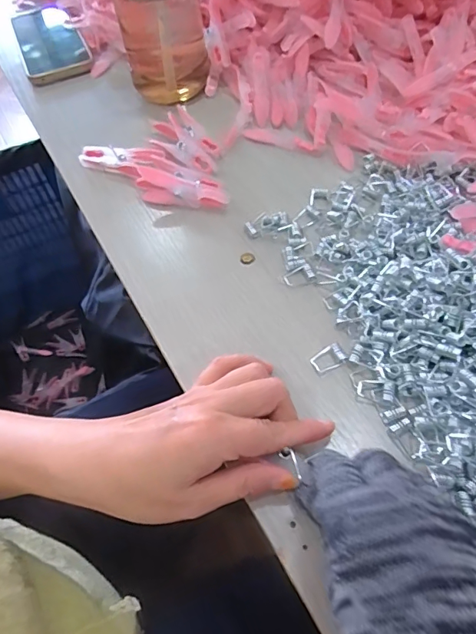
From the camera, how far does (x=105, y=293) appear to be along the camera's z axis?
80.7 centimetres

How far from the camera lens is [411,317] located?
1.017ft

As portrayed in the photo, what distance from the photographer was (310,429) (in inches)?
10.76

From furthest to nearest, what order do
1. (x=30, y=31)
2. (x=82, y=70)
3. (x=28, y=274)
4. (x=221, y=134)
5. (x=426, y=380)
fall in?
(x=28, y=274) > (x=30, y=31) > (x=82, y=70) > (x=221, y=134) > (x=426, y=380)

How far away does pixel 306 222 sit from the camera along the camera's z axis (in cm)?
38.7

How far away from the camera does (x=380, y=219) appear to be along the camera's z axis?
373mm

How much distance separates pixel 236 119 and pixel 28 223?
858 millimetres

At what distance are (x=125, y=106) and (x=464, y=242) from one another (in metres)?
0.378

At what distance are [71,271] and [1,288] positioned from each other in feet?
0.609

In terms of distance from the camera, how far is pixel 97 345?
3.816 ft

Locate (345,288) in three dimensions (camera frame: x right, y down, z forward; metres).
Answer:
(0.079, -0.021, 0.342)

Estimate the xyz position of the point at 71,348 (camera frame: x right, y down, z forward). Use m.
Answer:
(-0.417, 0.078, 1.162)

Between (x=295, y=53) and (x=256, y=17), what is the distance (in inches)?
2.40

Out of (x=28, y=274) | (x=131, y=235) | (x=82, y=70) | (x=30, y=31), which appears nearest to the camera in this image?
(x=131, y=235)

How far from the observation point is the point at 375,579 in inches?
7.22

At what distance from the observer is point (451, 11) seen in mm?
444

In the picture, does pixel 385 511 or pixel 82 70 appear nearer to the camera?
pixel 385 511

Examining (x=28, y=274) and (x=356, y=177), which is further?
(x=28, y=274)

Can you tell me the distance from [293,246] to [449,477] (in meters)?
0.198

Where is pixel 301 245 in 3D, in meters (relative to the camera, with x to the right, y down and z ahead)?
(0.051, -0.058, 0.372)

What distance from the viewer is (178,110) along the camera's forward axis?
0.463 m

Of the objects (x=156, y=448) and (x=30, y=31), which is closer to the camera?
(x=156, y=448)

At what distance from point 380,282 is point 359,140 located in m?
0.163
